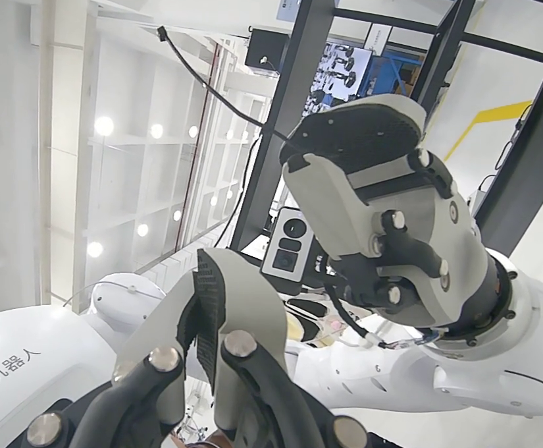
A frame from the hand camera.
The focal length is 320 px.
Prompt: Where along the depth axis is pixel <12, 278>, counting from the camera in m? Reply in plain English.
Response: Close to 2.97 metres.

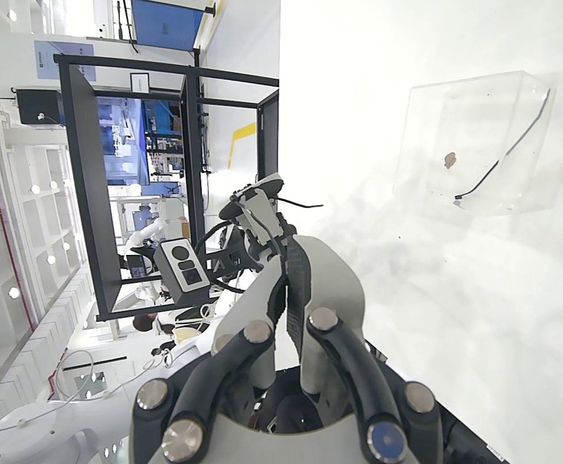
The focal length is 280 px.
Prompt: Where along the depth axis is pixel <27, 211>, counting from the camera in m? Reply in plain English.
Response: Close to 4.11 metres.

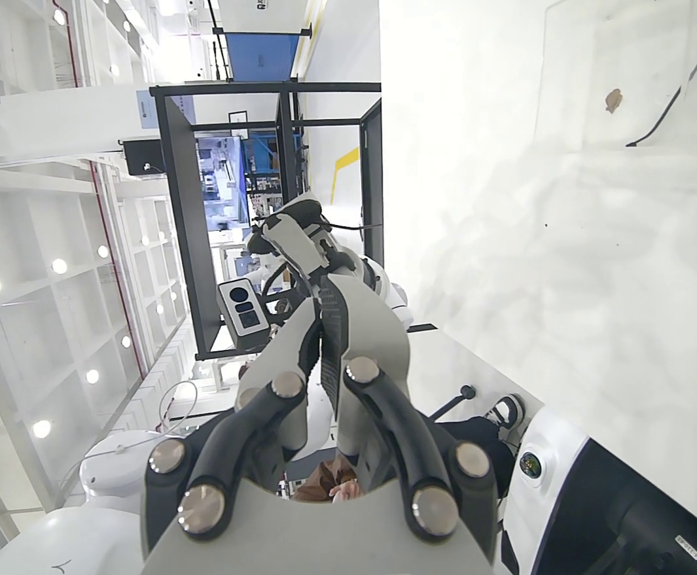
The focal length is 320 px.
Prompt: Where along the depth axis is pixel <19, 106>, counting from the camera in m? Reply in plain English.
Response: Close to 2.29 metres.

